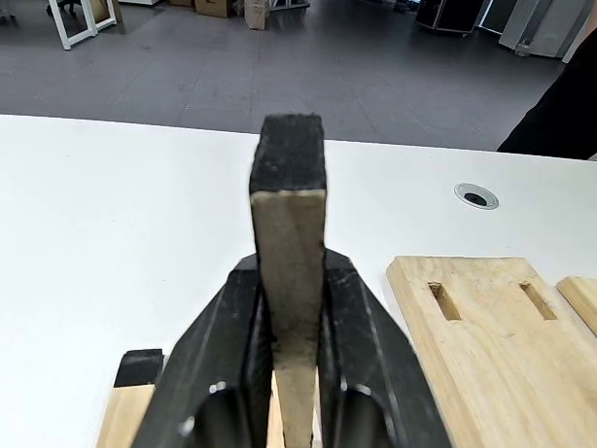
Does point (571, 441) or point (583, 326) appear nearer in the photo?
point (571, 441)

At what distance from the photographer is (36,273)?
24.9 centimetres

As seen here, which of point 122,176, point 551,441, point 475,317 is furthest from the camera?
point 122,176

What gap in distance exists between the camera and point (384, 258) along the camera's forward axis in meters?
0.310

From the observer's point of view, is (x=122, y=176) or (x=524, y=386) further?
(x=122, y=176)

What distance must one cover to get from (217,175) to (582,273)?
451mm

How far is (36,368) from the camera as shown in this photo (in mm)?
194

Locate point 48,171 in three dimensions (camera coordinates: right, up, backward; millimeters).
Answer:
(-290, 60, -349)

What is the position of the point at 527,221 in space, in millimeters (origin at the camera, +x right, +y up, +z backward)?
(308, 3, -395)

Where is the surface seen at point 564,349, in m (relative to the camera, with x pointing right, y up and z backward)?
(0.208, -0.098, -0.222)

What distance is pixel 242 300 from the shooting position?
0.066m

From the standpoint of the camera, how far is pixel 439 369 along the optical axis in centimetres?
20.6

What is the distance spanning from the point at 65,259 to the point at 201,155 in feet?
0.685

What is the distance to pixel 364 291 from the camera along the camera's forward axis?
0.225 feet

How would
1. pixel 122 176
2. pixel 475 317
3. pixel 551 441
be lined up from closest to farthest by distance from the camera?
pixel 551 441, pixel 475 317, pixel 122 176

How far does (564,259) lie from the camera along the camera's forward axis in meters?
0.345

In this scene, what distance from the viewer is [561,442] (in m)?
0.171

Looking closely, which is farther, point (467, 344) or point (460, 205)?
point (460, 205)

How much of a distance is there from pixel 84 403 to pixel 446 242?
1.186ft

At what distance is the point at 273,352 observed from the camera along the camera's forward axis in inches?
2.98

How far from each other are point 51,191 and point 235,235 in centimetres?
20.7

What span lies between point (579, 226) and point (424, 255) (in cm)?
26.2

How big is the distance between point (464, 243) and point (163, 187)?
361 mm
